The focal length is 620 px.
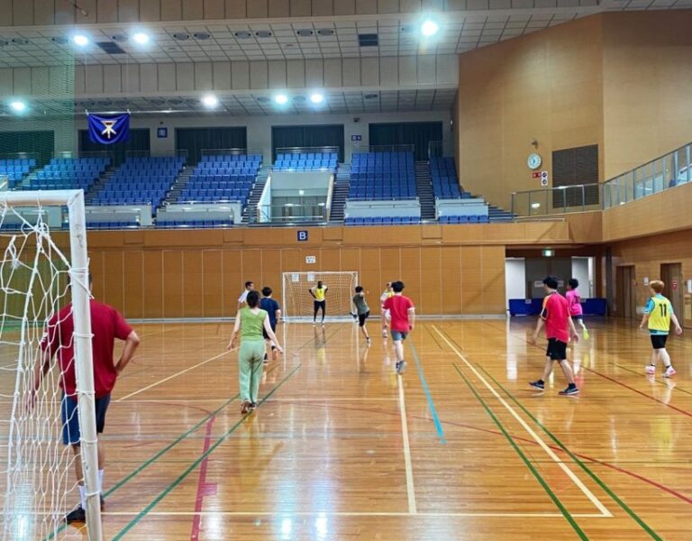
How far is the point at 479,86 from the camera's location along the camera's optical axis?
98.2 feet

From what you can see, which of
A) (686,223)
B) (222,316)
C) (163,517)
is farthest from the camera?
(222,316)

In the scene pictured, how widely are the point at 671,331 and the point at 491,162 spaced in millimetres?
12778

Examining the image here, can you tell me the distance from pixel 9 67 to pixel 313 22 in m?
12.9

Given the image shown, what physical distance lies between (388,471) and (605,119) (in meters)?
24.2

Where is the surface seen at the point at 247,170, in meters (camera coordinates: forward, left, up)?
(34.22, 5.44, 5.49)

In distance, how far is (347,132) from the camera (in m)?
36.9

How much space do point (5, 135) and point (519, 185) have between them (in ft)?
70.3

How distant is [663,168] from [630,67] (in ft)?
26.0

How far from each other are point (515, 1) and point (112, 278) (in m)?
20.9

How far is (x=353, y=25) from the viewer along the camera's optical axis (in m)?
26.2

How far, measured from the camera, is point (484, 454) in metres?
6.27

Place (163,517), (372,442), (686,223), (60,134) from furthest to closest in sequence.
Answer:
1. (60,134)
2. (686,223)
3. (372,442)
4. (163,517)

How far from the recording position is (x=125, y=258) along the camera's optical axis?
28328 millimetres

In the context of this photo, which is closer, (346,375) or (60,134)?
(346,375)

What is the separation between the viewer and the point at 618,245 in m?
26.4

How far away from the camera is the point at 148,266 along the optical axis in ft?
93.1

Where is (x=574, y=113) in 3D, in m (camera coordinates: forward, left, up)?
(27.05, -9.95, 6.85)

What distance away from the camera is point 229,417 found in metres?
8.12

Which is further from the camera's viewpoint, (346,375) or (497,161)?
(497,161)

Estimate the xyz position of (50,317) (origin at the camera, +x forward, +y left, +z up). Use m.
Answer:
(4.80, 2.29, -0.37)

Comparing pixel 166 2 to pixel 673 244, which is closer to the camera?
pixel 673 244

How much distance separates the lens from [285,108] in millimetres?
35000
